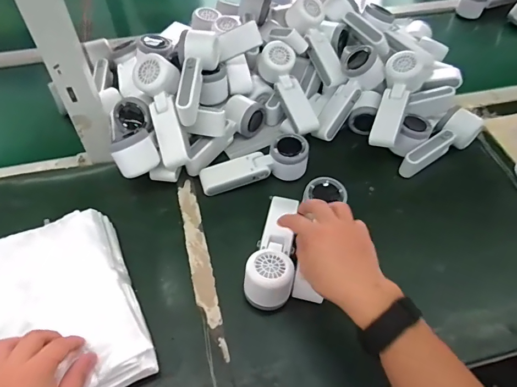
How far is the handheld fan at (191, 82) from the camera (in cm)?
58.1
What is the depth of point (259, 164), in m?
0.572
